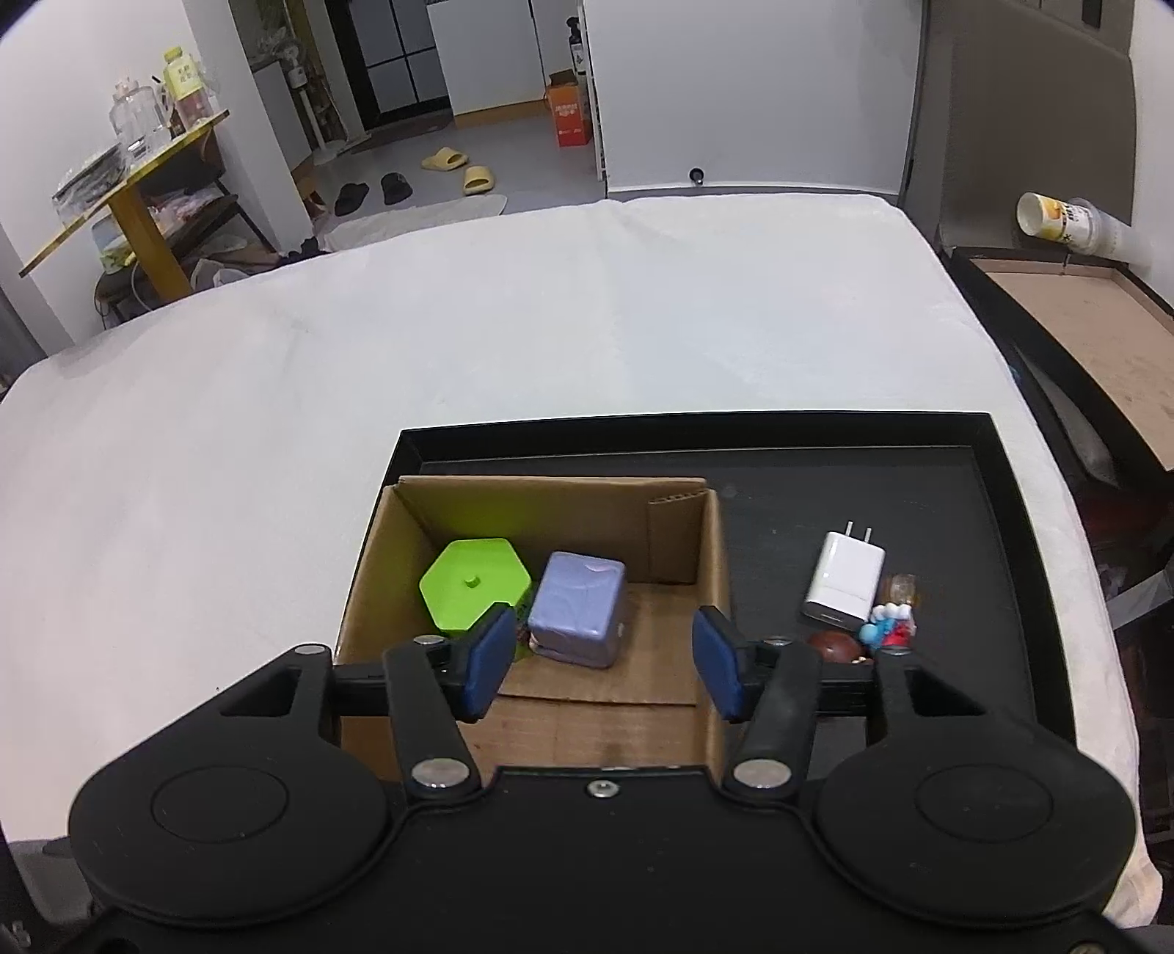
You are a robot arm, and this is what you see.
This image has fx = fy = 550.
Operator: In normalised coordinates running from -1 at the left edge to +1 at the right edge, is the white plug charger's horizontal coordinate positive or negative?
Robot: positive
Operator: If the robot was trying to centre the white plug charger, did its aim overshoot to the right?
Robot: no
